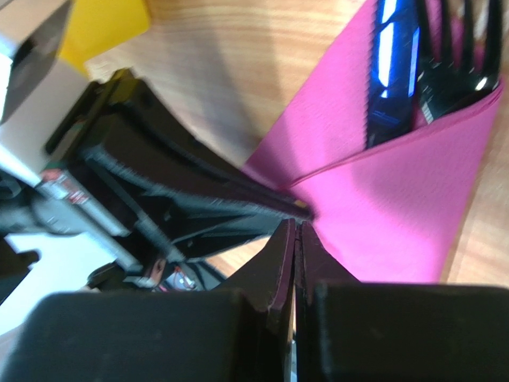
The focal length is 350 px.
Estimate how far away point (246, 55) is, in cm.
16.9
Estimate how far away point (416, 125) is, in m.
0.126
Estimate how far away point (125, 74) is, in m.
0.171
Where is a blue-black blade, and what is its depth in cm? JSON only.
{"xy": [395, 35], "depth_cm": 11.2}
